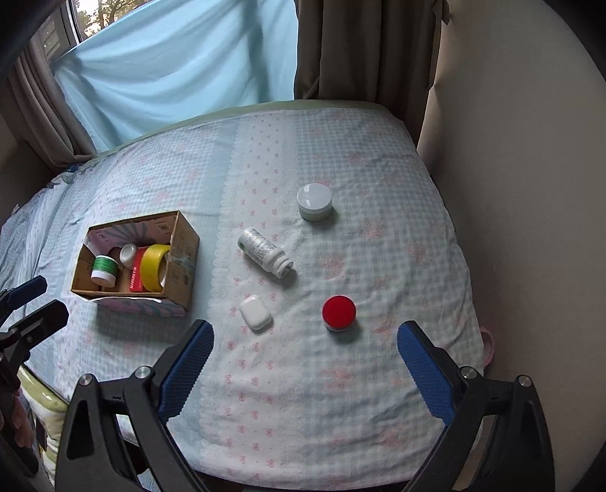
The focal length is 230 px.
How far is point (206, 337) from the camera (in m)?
0.103
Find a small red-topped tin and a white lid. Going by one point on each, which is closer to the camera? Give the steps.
Small red-topped tin: pixel (339, 308), depth ≈ 34.8 cm
White lid: pixel (314, 198), depth ≈ 43.8 cm
Compare the depths: 34.8 < 43.8
Closer to the camera: small red-topped tin
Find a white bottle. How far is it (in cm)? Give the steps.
Pixel: (272, 258)
Edge pixels: (257, 262), (272, 244)
Apparent size = √((272 - 257)² + (262 - 244)²) = 23 px
True size ≈ 4.2 cm
Depth = focal length · true size / apparent size = 230 · 4.2 / 23 = 42.0 cm
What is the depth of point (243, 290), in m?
0.414
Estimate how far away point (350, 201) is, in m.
0.475
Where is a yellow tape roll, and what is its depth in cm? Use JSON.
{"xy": [154, 253], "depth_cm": 35.2}
